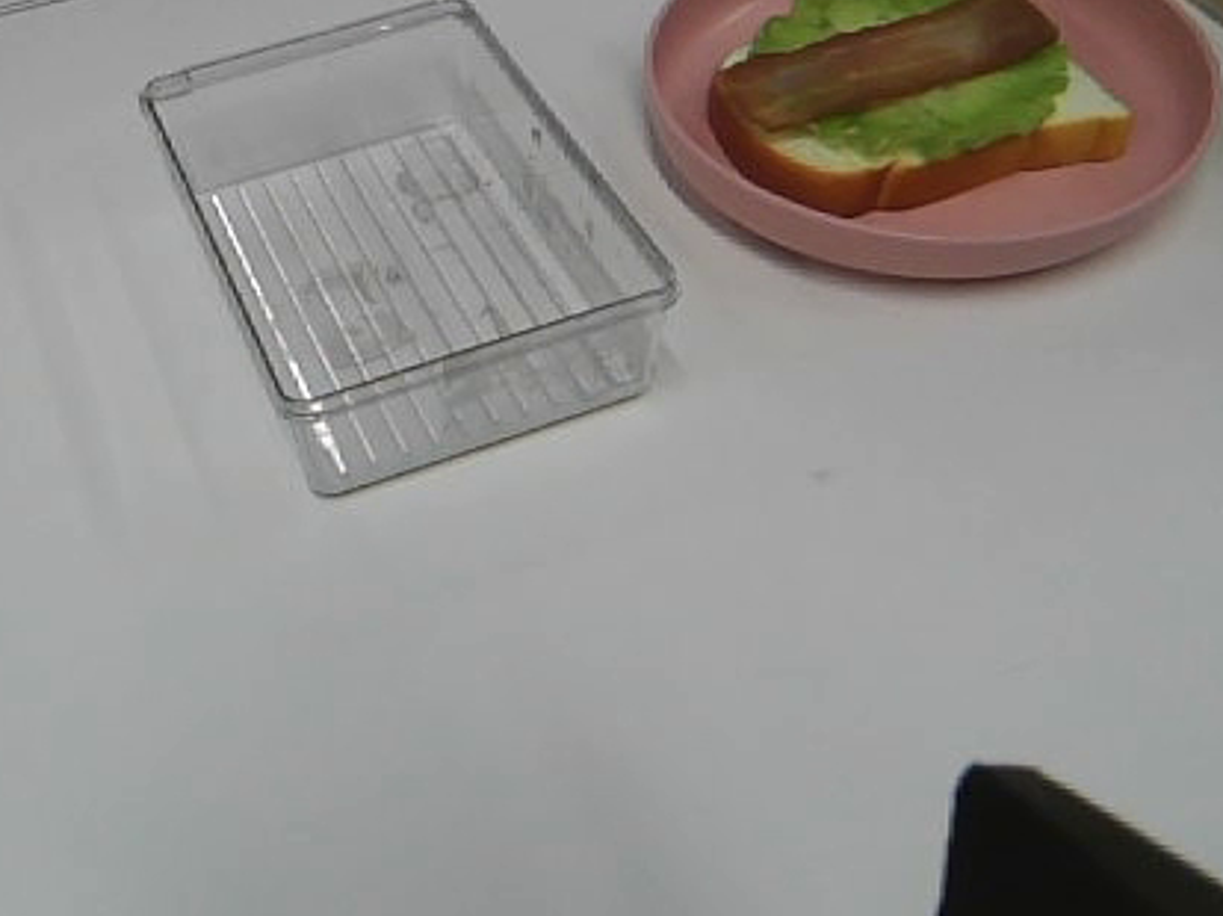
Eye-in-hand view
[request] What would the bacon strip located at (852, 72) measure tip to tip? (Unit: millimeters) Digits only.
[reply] 126
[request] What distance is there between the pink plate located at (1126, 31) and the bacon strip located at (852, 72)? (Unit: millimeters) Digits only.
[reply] 121
